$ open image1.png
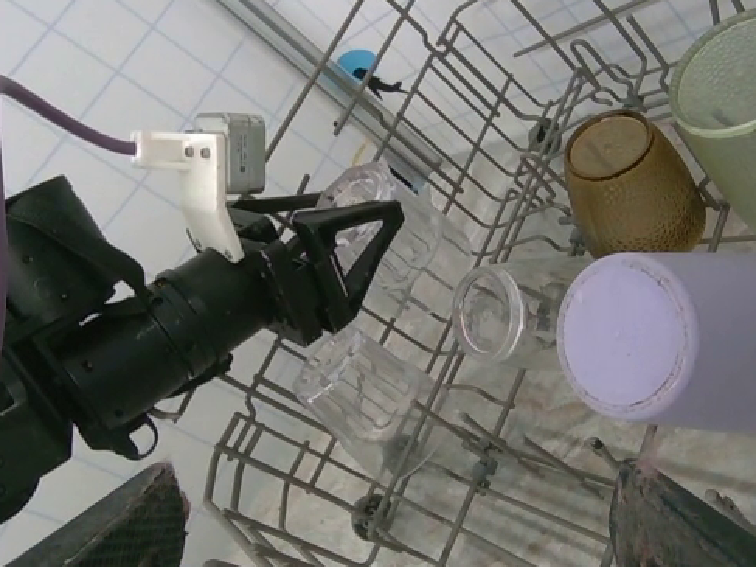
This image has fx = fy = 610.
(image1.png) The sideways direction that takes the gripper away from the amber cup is left.
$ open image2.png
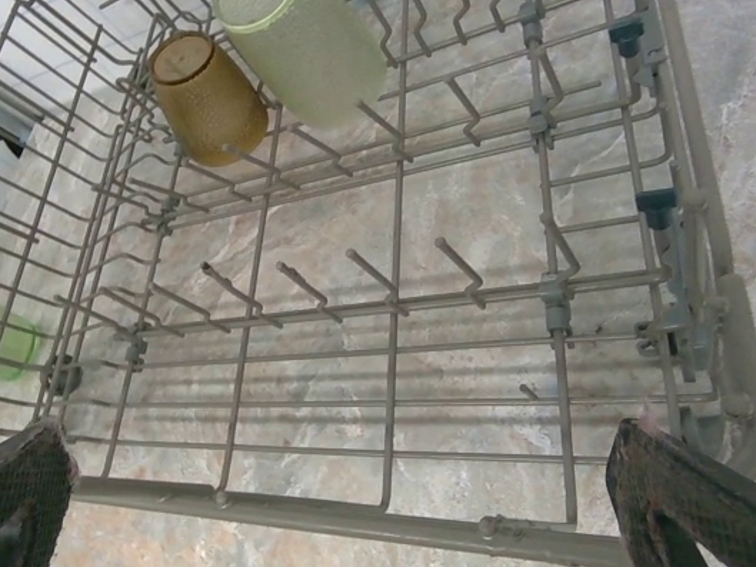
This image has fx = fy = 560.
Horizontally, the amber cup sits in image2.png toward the left.
